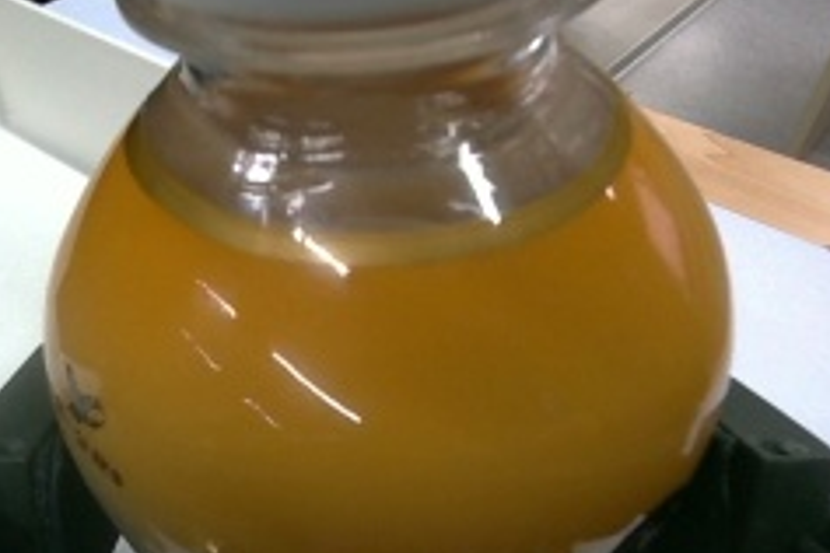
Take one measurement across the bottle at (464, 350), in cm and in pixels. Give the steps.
True size ≈ 6.4 cm
Edges: (47, 350), (726, 350)
Size in the image = 726 - 47 = 679 px
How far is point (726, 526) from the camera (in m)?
0.077
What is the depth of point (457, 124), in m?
0.061
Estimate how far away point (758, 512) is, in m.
0.073
